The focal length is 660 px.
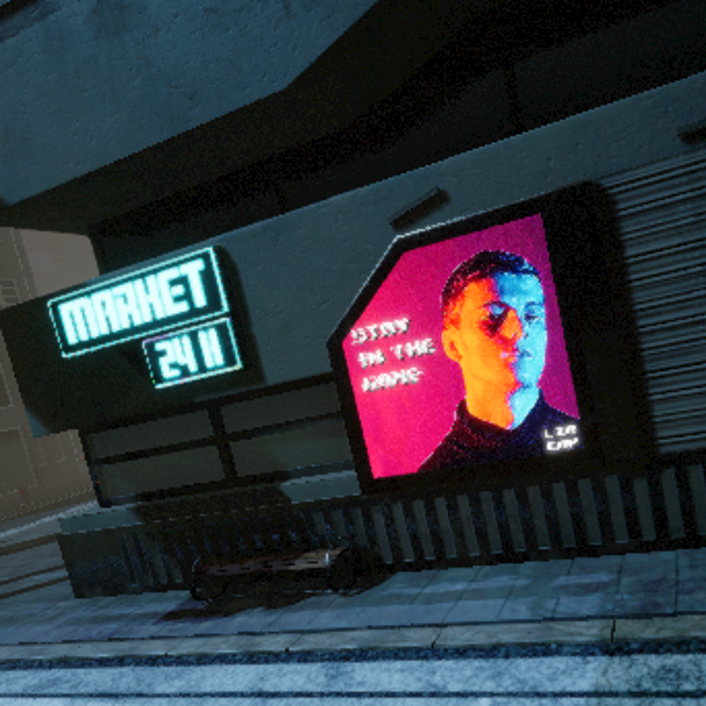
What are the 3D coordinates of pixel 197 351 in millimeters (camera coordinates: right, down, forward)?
(-1516, 43, 6833)

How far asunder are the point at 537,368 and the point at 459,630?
223 cm

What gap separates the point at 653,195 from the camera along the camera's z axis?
491cm

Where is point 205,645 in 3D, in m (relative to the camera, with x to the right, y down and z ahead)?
(-1.25, 2.52, 5.53)

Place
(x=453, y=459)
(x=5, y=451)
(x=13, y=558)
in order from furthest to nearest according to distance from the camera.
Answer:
(x=5, y=451) → (x=13, y=558) → (x=453, y=459)

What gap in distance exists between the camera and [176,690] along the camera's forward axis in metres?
4.80

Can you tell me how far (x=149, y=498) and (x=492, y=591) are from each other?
175 inches

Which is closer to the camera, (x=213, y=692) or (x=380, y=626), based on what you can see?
(x=213, y=692)

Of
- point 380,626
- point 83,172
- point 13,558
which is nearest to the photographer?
point 380,626

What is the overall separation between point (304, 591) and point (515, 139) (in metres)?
4.34

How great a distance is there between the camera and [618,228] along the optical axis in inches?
198

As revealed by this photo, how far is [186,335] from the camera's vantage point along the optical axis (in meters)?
6.87

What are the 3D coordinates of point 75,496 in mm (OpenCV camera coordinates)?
(-8564, 4626, 21197)

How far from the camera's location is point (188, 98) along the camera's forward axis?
22.2ft

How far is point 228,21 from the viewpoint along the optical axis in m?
6.49

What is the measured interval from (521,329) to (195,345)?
128 inches

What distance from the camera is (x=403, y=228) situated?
5879 millimetres

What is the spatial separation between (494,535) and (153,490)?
424cm

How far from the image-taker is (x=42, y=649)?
652cm

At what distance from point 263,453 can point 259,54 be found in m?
3.78

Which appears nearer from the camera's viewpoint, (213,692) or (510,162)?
(213,692)

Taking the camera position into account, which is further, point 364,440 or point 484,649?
point 364,440

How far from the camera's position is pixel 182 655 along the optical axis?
18.0 ft
